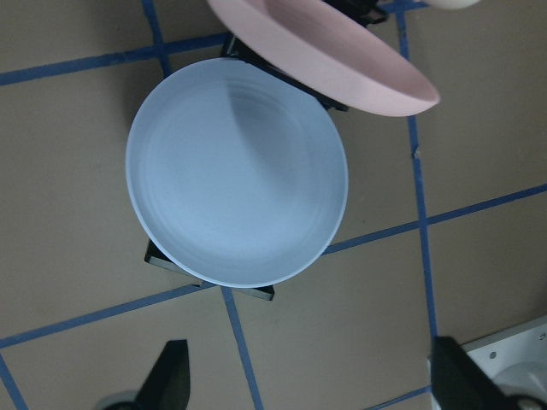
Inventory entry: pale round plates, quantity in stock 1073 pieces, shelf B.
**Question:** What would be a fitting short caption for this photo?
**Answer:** Plates above a taped grid

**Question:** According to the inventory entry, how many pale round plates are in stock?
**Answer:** 1073 pieces

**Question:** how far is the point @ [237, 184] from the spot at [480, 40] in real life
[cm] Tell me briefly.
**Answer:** Straight-line distance, the spot at [480, 40] to the point @ [237, 184]: 31.0 cm.

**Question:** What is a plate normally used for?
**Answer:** A plate is normally used for serving or holding food.

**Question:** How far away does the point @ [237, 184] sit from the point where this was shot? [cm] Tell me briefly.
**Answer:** Measured from the camera, the point @ [237, 184] is 37.8 cm away.

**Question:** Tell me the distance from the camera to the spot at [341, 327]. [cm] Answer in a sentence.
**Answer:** The estimated depth of the spot at [341, 327] from the camera is 48.0 cm.

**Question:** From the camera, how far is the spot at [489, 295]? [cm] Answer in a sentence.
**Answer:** The camera is separated from the spot at [489, 295] by 52.3 cm.

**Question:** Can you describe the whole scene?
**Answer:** A pale round plate and a pink dish-like object sit on dark supports above a tan surface marked with a grid of blue lines. Dark, blurry shapes that look like gripper fingers show at the bottom edge. Parts of white objects are visible at the upper right and lower right.

